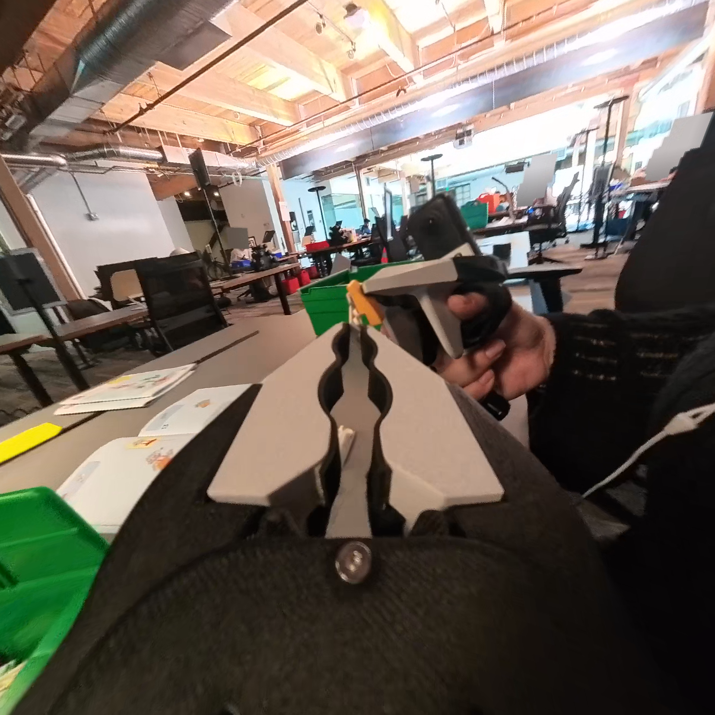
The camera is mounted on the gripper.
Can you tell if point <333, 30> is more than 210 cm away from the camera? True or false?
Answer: true
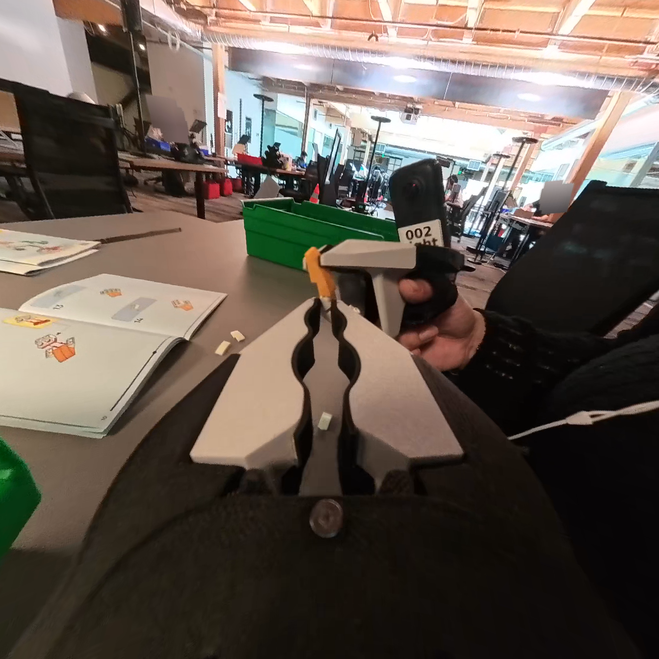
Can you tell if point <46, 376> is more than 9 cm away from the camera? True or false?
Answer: true
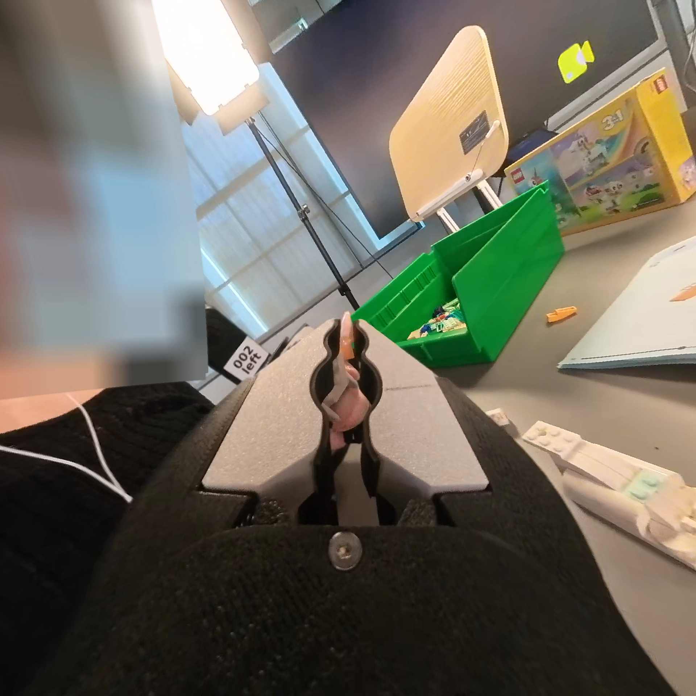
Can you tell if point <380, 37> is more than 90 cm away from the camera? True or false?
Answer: true
